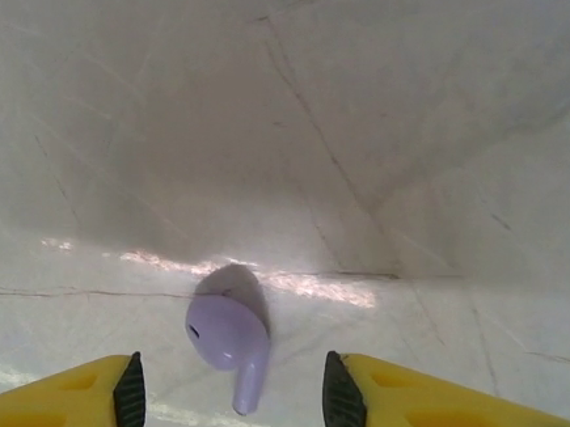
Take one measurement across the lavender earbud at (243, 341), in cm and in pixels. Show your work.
Real span ≈ 1.5 cm
Edge pixels: (210, 363), (265, 328)
Span in the image = √((265 - 210)² + (363 - 328)²) = 65 px
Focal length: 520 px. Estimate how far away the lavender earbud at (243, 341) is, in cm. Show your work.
Distance from the camera = focal length × real span / span in the image = 520 × 1.5 / 65 = 12.0 cm
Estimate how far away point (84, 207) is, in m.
0.111
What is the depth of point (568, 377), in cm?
11.1
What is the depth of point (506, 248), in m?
0.102
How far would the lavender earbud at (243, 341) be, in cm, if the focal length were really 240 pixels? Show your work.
Distance from the camera = focal length × real span / span in the image = 240 × 1.5 / 65 = 5.5 cm
